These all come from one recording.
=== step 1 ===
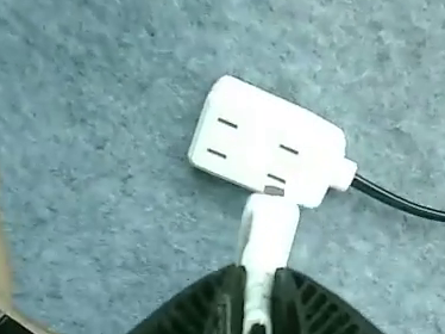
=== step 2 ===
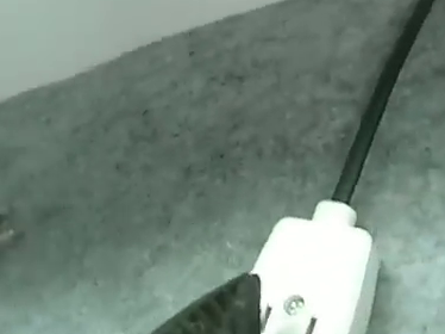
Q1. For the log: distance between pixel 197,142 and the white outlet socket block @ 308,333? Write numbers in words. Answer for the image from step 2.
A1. Nine centimetres

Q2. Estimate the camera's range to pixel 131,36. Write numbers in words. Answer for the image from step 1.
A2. Nineteen centimetres

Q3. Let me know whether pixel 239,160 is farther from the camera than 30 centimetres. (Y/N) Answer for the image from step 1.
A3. N

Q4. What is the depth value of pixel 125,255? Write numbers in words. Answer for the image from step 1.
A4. Twenty-two centimetres

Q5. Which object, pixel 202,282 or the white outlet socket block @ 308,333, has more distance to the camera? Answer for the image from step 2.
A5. Pixel 202,282

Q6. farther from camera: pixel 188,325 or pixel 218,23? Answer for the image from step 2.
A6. Pixel 218,23

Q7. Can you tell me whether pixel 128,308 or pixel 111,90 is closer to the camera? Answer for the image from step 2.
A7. Pixel 128,308

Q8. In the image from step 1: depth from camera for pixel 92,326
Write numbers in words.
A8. Twenty-four centimetres

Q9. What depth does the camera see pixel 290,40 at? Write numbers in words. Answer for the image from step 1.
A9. Eighteen centimetres

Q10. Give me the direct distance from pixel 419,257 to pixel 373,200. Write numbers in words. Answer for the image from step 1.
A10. Three centimetres

